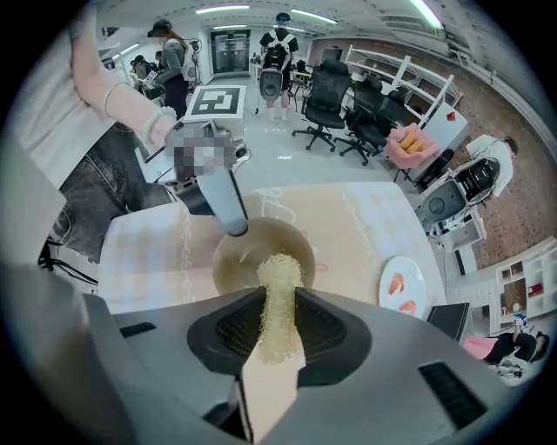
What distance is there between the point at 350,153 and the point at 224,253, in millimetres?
Best guess: 2363 millimeters.

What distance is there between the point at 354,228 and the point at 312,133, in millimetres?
Best guess: 2101 millimeters.

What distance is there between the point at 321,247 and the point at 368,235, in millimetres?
Best guess: 114 millimeters.

